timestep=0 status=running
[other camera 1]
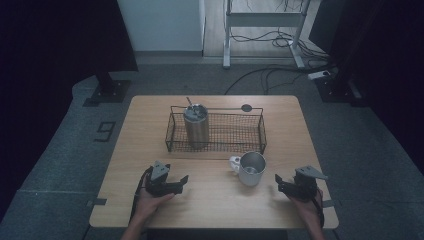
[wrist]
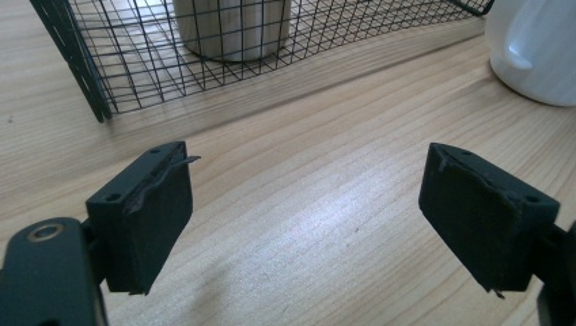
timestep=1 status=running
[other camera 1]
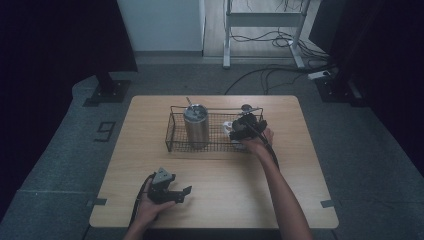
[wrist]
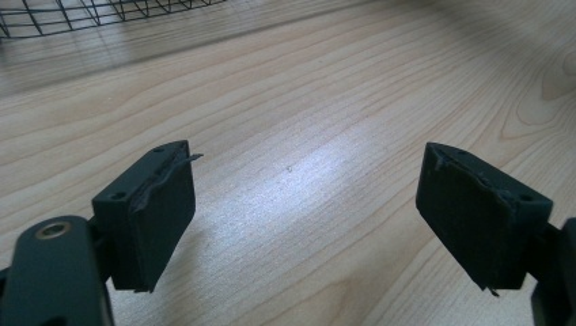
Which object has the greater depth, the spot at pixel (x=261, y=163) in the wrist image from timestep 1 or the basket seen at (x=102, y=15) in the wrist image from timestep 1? The basket seen at (x=102, y=15) in the wrist image from timestep 1
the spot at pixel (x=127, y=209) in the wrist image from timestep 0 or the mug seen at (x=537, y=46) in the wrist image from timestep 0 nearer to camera The spot at pixel (x=127, y=209) in the wrist image from timestep 0
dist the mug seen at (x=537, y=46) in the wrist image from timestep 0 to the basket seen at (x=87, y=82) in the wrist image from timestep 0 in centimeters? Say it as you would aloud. Twenty-eight centimetres
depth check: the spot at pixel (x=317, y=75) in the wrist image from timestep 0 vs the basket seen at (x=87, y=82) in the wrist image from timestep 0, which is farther The spot at pixel (x=317, y=75) in the wrist image from timestep 0
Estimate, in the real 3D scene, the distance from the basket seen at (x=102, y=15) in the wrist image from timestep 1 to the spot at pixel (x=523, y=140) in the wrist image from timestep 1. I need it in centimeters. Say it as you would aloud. Twenty-seven centimetres
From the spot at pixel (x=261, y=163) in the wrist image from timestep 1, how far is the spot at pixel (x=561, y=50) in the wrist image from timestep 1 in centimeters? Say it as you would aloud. Thirty centimetres
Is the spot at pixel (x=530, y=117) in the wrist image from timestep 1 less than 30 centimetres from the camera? Yes
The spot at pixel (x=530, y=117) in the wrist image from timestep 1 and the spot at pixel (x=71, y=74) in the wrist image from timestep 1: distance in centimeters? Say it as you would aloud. Twenty-eight centimetres
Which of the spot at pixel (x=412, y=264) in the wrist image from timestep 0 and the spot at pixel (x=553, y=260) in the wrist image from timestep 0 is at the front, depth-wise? The spot at pixel (x=553, y=260) in the wrist image from timestep 0
